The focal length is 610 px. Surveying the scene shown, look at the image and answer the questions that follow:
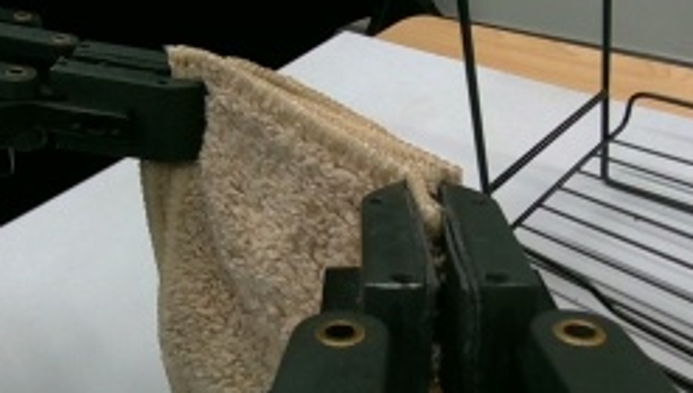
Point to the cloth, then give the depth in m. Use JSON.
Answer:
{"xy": [270, 240], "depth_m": 0.147}

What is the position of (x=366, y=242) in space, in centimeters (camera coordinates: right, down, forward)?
(0.3, 0.6, 8.5)

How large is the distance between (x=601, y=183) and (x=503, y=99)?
0.13m

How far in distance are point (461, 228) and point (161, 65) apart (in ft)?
0.39

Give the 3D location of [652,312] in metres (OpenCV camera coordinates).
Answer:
(0.147, 0.056, 0.285)

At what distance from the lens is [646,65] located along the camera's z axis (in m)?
0.49

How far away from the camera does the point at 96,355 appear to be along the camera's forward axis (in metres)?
0.35

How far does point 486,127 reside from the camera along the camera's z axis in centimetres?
43.9

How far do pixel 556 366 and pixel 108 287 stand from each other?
0.38 meters

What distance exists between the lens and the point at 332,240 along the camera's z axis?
0.418 ft

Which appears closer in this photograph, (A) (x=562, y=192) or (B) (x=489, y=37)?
(A) (x=562, y=192)

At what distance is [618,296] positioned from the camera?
0.976ft

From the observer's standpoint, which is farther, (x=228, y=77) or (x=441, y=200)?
(x=228, y=77)

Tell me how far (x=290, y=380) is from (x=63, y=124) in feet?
0.43

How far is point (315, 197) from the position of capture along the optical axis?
0.434 ft

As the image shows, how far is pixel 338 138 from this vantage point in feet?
0.41

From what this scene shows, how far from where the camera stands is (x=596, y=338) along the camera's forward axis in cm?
6.8
